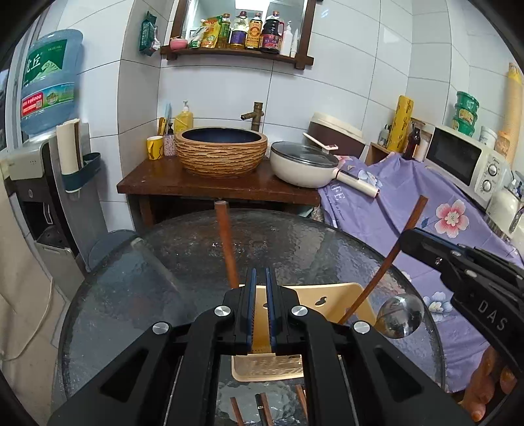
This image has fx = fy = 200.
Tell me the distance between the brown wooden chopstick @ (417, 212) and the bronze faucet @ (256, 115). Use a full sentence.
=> The brown wooden chopstick @ (417, 212) and the bronze faucet @ (256, 115) sit about 92.0 cm from each other.
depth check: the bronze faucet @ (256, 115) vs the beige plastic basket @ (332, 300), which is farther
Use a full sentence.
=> Measured from the camera, the farther of the bronze faucet @ (256, 115) and the beige plastic basket @ (332, 300) is the bronze faucet.
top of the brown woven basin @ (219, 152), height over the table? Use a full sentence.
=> The top of the brown woven basin @ (219, 152) is 14.8 cm above the table.
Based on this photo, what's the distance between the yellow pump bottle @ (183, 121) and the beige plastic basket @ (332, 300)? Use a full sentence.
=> The distance of the yellow pump bottle @ (183, 121) from the beige plastic basket @ (332, 300) is about 99.9 cm.
